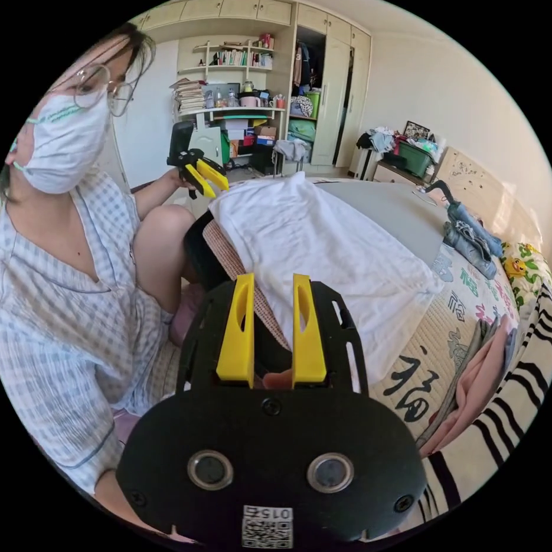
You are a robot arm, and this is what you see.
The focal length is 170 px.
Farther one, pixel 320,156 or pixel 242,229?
Pixel 320,156

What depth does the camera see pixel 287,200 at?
0.510 meters

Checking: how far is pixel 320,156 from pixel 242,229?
3.056 meters

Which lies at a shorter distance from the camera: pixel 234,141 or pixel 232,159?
Pixel 234,141

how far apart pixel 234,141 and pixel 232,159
0.414 meters

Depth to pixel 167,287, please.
0.509 meters

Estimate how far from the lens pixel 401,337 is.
0.247 meters

